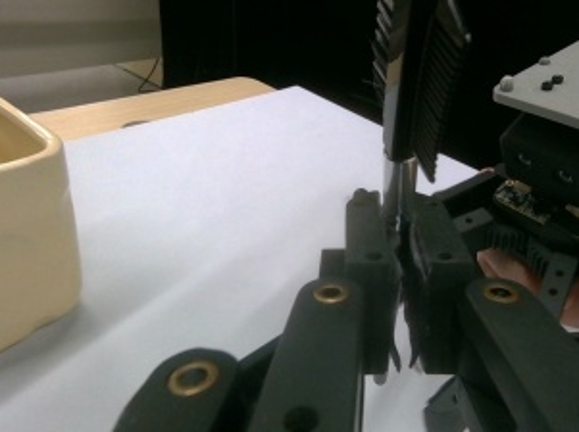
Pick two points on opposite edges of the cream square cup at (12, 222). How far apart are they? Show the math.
Physical size ≈ 11.9 cm
Opposite edges: (12, 106), (12, 342)
Apparent size = 342 − 106 = 236 px
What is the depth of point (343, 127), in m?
0.556
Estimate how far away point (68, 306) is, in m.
0.231
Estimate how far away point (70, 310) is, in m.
0.241
